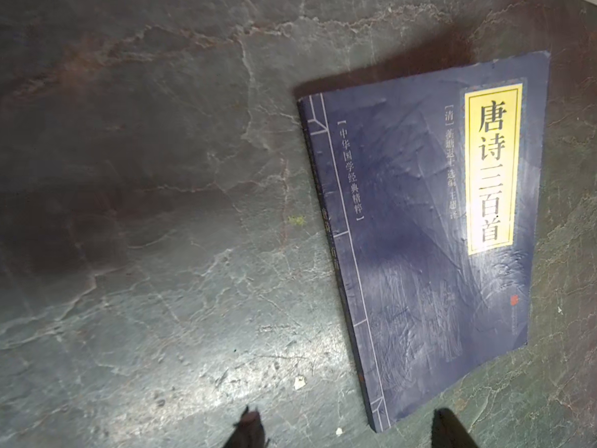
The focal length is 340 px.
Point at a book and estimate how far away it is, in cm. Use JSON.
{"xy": [424, 147], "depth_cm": 18.8}
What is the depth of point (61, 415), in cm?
13.4
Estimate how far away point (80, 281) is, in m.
0.13
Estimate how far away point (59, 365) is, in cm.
13.1
